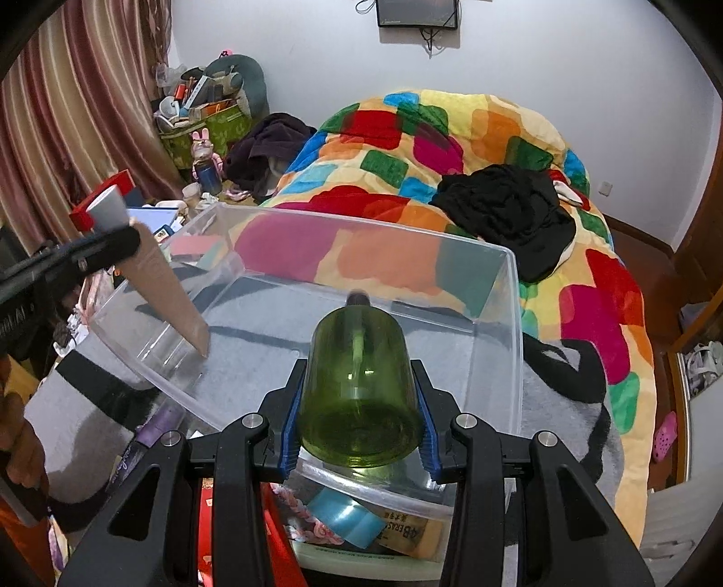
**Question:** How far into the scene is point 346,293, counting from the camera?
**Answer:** 24.5 cm

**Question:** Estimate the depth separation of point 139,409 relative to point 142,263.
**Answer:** 3.7 cm

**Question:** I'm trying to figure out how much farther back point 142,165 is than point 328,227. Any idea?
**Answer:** 99.2 cm

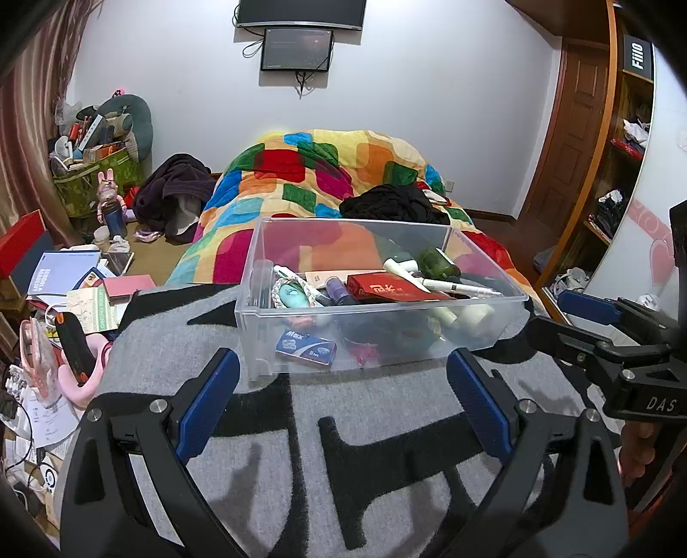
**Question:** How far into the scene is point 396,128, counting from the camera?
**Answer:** 156.7 cm

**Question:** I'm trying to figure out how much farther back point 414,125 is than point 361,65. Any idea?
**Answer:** 32.2 cm

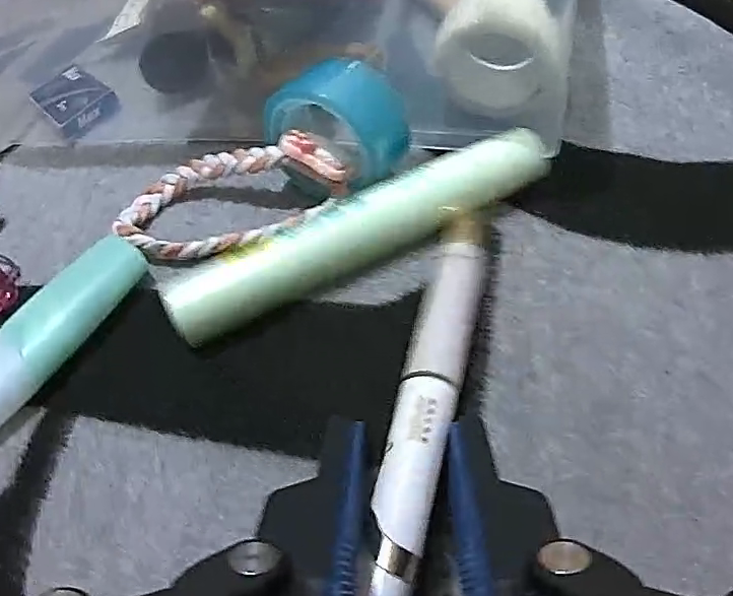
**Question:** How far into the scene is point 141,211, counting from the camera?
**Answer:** 18.5 cm

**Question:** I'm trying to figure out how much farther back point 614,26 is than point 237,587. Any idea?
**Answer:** 14.6 cm

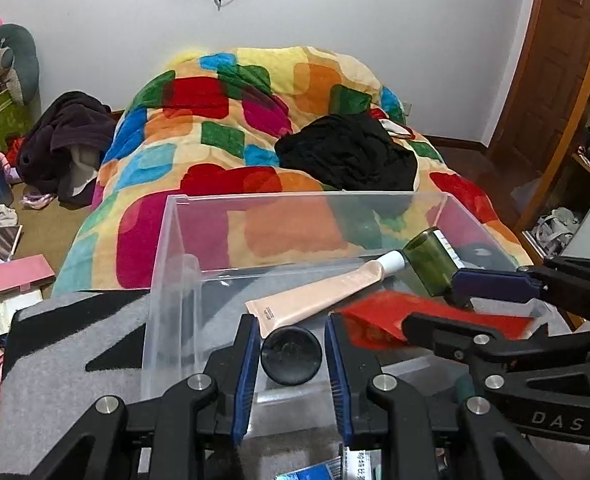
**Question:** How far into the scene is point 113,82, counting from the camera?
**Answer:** 127.3 cm

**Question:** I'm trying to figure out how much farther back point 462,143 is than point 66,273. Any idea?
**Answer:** 177.9 cm

